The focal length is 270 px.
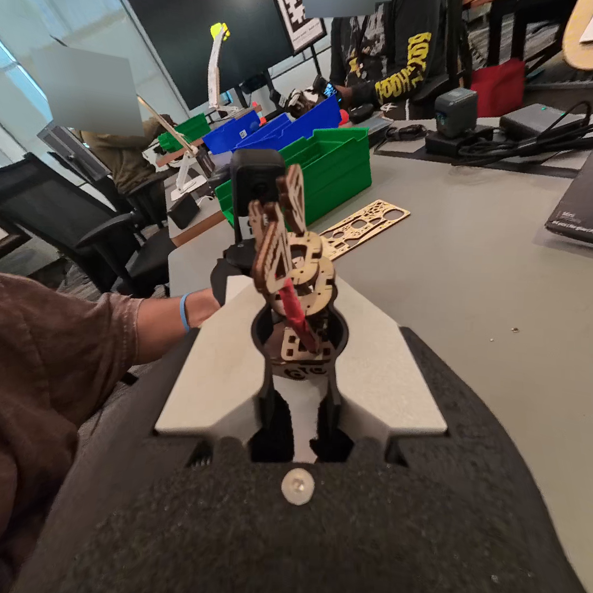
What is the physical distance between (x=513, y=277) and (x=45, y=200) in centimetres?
161.5

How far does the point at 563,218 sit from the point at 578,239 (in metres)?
0.026

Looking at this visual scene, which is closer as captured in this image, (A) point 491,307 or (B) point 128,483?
(B) point 128,483

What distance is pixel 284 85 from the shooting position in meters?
4.681

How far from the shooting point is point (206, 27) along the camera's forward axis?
294.0 cm

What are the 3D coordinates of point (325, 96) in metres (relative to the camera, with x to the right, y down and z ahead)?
(0.103, -0.669, 0.915)

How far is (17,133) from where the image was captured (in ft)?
12.590

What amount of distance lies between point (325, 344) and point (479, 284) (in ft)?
0.805

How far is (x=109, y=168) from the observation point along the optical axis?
1.788 m

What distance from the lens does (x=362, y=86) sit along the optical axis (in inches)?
39.01

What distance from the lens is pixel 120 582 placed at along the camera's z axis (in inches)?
1.54

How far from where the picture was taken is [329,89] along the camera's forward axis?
86.6 cm

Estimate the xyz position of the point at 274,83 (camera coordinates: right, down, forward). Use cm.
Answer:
(-34.9, -357.9, 462.1)

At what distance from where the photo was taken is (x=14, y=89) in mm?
3680

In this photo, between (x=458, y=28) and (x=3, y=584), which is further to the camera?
(x=458, y=28)

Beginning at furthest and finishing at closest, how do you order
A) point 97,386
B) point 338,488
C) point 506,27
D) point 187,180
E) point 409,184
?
point 506,27 > point 187,180 > point 409,184 > point 97,386 > point 338,488

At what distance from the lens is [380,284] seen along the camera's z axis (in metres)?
0.344

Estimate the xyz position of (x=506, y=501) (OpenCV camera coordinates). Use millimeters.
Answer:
(40, 39, 49)

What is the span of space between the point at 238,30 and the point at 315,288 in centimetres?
415.4

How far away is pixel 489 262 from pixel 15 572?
56.3 centimetres

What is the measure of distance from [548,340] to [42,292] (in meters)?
0.531

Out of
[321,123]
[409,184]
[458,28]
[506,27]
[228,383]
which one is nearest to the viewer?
[228,383]

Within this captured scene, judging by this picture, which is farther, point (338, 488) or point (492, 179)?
point (492, 179)
